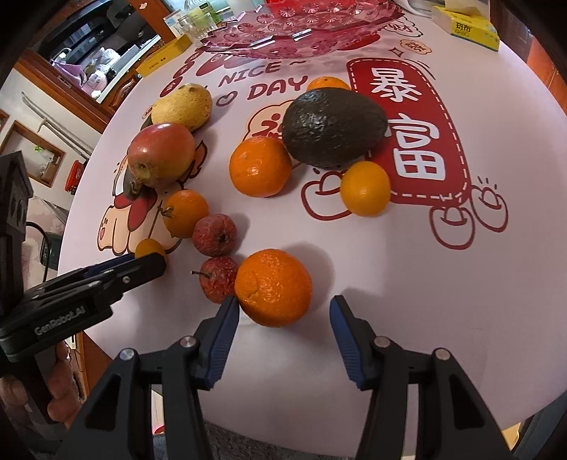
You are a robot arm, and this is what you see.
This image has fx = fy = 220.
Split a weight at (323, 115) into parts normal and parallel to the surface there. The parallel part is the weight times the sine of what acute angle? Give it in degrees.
about 19°

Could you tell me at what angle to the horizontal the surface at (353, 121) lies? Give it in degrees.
about 40°

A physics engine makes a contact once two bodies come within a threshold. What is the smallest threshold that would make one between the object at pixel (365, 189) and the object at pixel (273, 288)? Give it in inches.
about 1.7 inches

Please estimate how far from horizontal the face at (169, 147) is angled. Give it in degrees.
about 65°

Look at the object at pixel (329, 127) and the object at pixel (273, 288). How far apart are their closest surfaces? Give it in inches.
about 2.3 inches

